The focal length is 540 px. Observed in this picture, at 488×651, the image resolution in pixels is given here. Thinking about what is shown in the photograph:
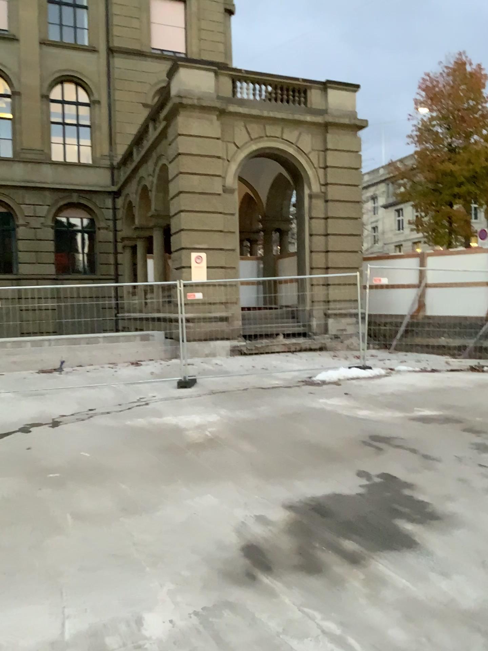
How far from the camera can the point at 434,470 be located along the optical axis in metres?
4.59

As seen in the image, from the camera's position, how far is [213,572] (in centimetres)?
304

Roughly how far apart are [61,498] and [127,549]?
1178mm

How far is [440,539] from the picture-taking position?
3.33 m

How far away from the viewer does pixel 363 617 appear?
256cm

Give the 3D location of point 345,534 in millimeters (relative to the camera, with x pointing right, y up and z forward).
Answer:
(656, -1376, 3449)

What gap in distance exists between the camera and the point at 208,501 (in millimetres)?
4133

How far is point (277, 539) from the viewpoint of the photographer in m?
3.43

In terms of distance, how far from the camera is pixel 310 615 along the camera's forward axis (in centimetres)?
260

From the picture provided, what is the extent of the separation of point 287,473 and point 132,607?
86.7 inches

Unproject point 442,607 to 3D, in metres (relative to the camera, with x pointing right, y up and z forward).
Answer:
(0.96, -1.40, 2.61)

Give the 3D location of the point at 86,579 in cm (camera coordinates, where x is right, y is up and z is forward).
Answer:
(-88, -146, 302)

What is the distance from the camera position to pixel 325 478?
454 centimetres

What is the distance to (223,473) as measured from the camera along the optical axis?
4.77 metres
